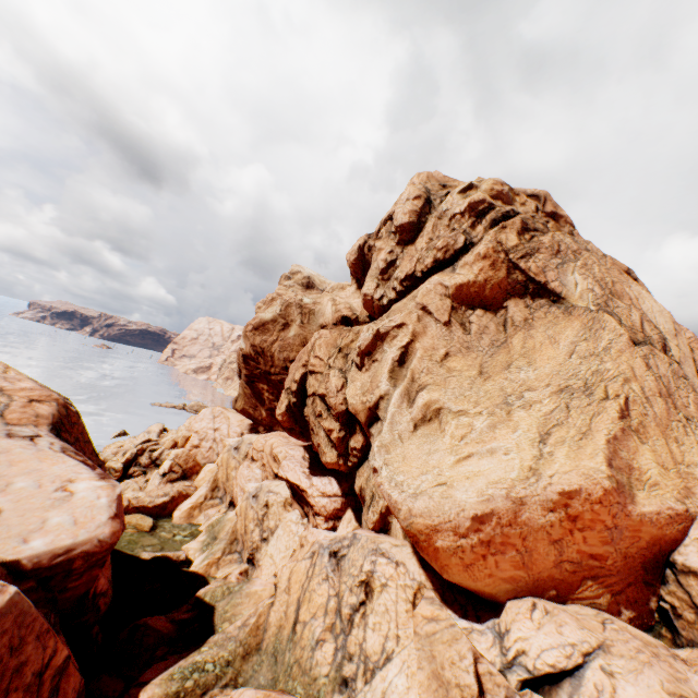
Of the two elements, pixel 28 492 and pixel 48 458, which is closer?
pixel 28 492

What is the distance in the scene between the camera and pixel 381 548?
49.8 ft

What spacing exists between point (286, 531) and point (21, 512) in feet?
55.9

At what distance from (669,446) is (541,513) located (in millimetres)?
7006

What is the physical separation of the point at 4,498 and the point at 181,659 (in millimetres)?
9473

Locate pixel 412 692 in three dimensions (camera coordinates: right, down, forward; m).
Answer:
(2.07, 11.13, 11.33)

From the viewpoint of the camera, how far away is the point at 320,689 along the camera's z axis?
12078 mm

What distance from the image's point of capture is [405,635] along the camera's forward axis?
12.7 meters

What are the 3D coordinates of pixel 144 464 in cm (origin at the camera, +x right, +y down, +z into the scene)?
(-2551, 1435, 4353)

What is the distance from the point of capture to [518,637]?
11.4 metres

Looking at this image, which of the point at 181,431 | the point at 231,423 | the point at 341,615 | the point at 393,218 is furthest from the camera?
the point at 181,431

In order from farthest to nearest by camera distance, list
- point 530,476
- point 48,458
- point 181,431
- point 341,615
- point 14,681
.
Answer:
point 181,431
point 48,458
point 341,615
point 530,476
point 14,681

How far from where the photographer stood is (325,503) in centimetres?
2334

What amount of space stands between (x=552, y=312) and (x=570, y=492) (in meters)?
11.0

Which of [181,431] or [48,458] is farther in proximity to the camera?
[181,431]

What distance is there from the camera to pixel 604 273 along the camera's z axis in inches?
824

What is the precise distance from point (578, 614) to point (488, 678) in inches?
158

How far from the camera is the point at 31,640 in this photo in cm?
936

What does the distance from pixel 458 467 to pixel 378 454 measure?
309 cm

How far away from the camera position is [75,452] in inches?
641

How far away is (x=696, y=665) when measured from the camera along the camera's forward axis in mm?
10469

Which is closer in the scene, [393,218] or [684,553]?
[684,553]

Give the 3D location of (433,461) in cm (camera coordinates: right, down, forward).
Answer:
(327, 437, 1351)
